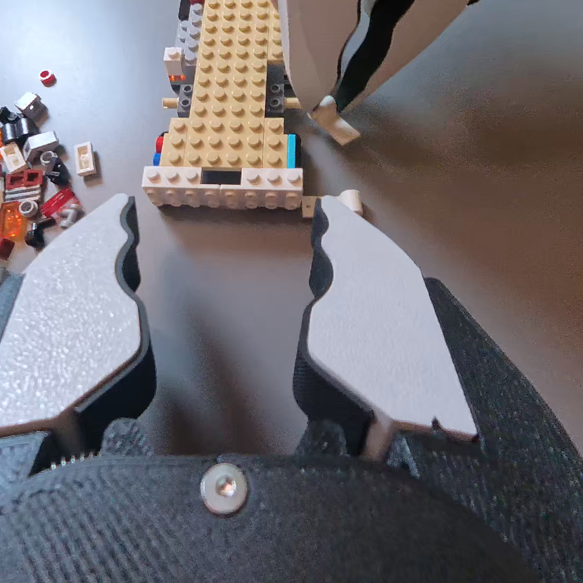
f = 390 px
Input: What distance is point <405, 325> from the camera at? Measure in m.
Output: I'd estimate 0.086 m.
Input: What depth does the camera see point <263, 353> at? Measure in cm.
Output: That's 15.2 cm.
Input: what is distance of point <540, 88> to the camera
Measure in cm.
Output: The depth is 18.6 cm.
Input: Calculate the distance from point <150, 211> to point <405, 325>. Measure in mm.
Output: ~121 mm
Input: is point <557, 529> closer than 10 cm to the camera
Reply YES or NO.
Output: YES
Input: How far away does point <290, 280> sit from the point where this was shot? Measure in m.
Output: About 0.159 m.
